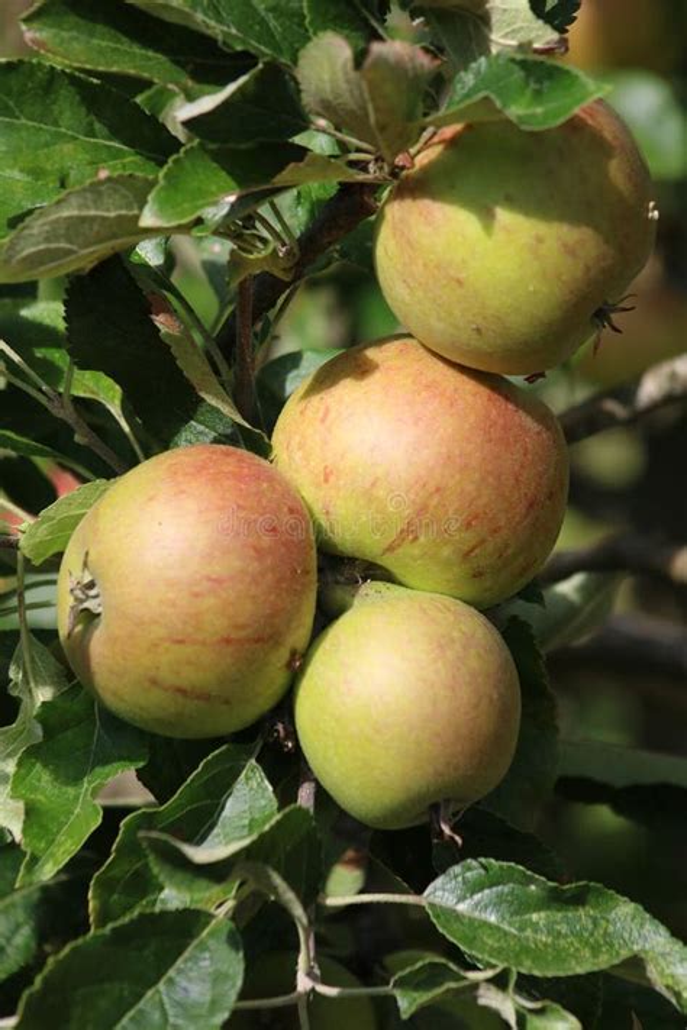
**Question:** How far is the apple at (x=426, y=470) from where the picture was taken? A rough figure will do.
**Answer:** 501 mm

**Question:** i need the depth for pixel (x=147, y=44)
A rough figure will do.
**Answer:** 499 mm

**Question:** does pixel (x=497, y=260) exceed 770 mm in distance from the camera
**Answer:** Nope

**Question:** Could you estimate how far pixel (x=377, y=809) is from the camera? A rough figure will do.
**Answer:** 495 mm

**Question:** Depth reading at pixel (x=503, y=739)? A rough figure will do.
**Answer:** 499 mm

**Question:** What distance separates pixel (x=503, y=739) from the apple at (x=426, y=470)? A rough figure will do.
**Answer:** 64 mm

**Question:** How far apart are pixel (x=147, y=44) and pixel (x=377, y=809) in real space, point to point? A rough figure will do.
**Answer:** 182 mm

